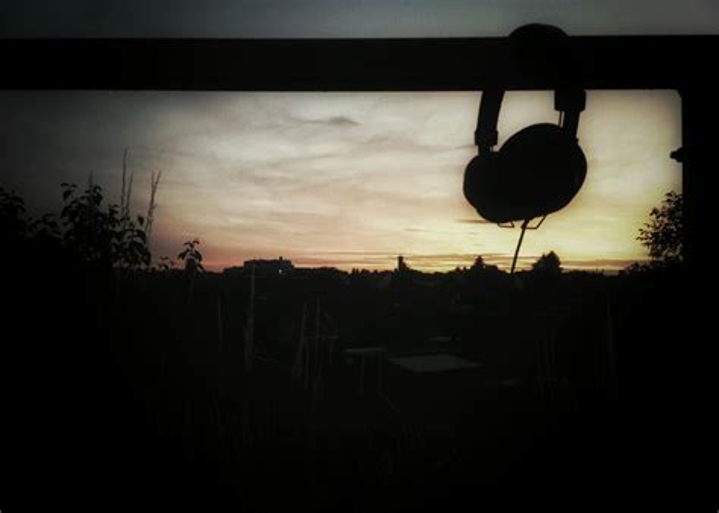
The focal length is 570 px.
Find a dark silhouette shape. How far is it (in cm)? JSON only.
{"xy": [533, 147], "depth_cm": 55.8}
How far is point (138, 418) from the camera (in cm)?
60.7
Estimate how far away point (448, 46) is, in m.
0.538
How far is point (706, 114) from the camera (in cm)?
52.5
